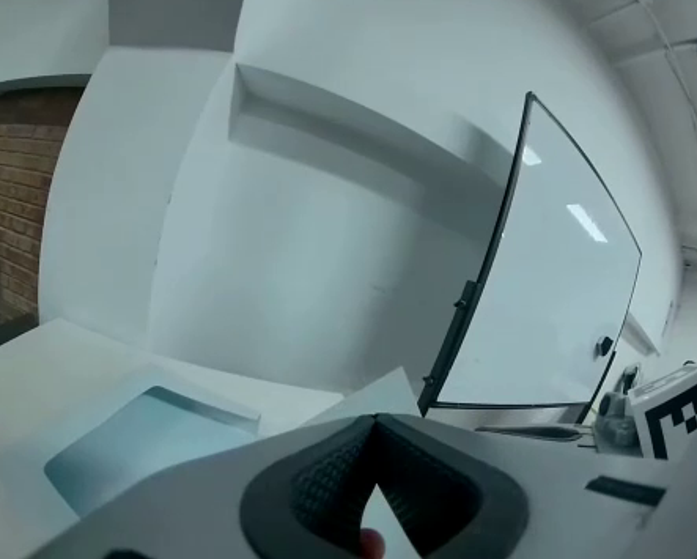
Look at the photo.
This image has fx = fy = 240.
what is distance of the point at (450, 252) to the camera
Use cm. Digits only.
81.9
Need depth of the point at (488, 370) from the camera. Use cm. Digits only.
55.1
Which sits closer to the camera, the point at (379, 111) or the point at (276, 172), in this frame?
point at (379, 111)
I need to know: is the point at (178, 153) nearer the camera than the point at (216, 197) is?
Yes
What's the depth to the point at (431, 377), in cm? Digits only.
52.2
